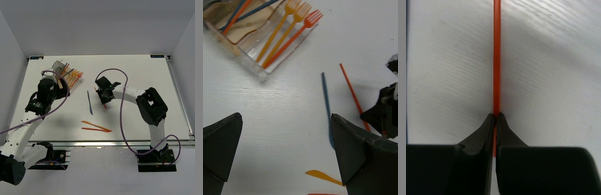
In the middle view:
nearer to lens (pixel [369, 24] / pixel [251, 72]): Pixel [251, 72].
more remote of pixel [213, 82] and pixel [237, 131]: Pixel [213, 82].
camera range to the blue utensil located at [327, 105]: 382 mm.
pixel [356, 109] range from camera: 406 mm.
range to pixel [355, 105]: 406 mm.
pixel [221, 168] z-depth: 104 mm.
